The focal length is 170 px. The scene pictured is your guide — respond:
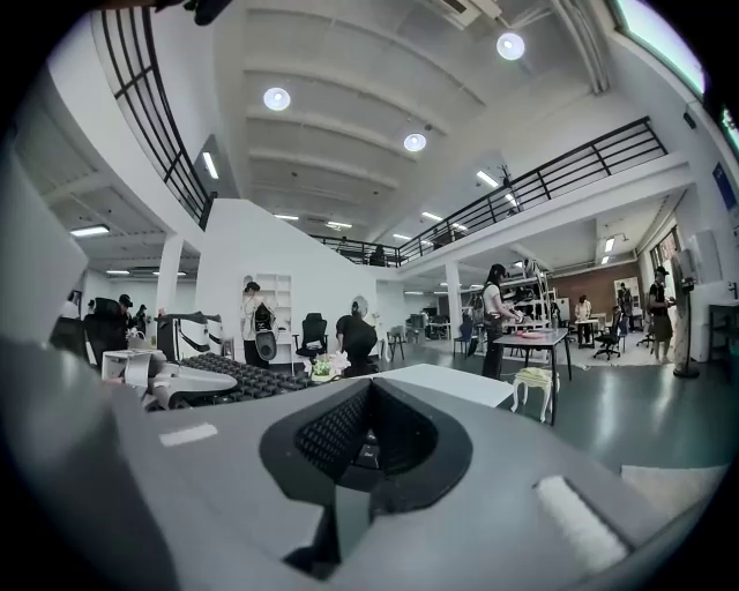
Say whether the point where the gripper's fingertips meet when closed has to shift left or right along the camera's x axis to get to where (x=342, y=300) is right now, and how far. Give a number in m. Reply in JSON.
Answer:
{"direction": "left", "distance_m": 0.662}

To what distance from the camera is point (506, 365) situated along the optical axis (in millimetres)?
2840

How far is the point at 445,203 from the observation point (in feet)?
18.644

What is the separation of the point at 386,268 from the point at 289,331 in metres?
3.560

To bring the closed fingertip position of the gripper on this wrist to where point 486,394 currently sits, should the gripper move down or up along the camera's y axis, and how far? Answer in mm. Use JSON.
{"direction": "down", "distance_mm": 342}

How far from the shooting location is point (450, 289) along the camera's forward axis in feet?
12.951

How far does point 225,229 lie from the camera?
108.96 inches

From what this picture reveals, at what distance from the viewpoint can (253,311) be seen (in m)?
2.299

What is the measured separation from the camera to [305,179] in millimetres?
5104

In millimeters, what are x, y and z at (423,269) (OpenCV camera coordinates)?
(1405, -654, 4783)

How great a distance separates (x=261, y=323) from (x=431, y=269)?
162.55 inches

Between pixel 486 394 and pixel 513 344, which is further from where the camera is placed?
pixel 513 344

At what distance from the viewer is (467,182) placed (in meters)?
4.609

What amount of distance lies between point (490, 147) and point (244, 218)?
5747 millimetres

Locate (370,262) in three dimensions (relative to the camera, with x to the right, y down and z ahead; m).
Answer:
(-0.105, -1.017, 5.817)

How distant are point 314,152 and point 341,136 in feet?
3.168

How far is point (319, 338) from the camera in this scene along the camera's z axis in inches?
125.42

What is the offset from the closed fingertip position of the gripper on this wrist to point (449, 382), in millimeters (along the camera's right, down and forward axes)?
(366, 370, 623)

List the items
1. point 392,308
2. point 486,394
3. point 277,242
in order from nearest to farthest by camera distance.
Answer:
1. point 486,394
2. point 277,242
3. point 392,308

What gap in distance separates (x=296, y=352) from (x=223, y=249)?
2.440 m

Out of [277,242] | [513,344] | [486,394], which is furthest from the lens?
[277,242]

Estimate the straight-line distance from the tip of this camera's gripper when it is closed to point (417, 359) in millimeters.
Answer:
3943

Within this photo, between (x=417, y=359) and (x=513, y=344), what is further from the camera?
(x=417, y=359)

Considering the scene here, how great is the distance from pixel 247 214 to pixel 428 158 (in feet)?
16.909

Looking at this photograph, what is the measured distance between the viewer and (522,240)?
2.570 meters

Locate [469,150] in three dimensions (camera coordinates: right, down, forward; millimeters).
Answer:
(2458, -3641, 3389)

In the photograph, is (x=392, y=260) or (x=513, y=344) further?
(x=392, y=260)
